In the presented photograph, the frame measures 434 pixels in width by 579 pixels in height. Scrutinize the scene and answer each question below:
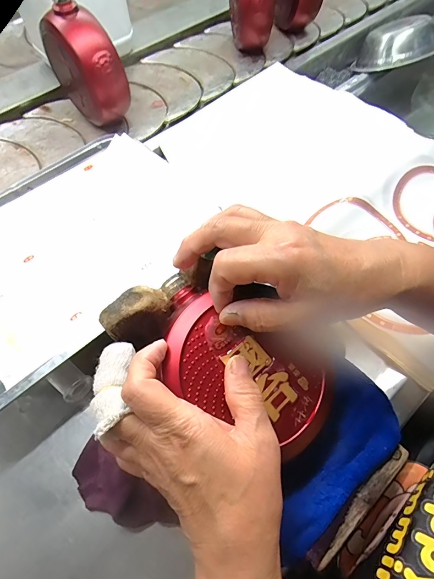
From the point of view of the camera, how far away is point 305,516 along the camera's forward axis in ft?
0.786

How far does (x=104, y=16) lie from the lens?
54.0cm

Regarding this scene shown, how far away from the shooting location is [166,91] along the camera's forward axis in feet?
1.947

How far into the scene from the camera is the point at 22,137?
54.4 cm

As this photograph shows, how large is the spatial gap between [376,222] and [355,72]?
40.8cm

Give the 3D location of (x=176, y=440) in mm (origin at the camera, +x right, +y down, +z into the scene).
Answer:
(-23, 86, 188)

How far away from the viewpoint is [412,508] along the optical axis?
0.738 feet

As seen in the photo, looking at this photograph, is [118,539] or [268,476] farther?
[118,539]

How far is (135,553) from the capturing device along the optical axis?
0.279 m

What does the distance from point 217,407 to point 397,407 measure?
28.4cm

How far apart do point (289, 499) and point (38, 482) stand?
0.236 metres

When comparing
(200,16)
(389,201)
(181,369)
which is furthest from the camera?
(200,16)

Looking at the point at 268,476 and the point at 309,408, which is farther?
the point at 309,408

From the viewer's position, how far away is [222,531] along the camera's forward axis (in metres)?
0.172

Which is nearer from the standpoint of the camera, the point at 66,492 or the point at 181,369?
the point at 181,369

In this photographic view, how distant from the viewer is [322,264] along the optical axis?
0.197 meters

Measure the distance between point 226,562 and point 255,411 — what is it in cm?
7.8

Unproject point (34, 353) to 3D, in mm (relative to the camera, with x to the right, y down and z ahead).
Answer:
(-173, 61, 320)

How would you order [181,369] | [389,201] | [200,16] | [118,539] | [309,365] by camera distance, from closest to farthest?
[181,369] → [309,365] → [118,539] → [389,201] → [200,16]

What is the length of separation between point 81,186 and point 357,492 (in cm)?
45.2

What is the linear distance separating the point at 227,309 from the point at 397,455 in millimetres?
193

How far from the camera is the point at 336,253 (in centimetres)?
20.5

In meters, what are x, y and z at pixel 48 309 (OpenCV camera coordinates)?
(-0.175, 0.021, 0.351)
